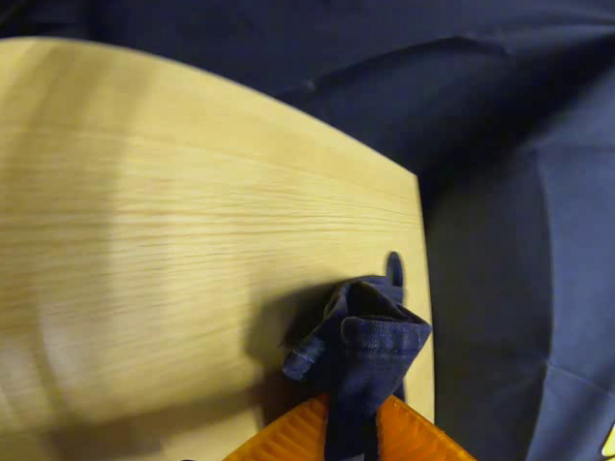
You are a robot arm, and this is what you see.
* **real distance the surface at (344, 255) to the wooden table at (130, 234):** 6.3 inches
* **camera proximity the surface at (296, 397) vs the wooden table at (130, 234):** the wooden table at (130, 234)
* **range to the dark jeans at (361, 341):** 4.4 inches
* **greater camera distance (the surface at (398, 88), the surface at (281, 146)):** the surface at (398, 88)
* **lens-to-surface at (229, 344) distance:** 5.2 inches
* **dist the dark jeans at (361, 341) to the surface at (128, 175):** 4.7 inches
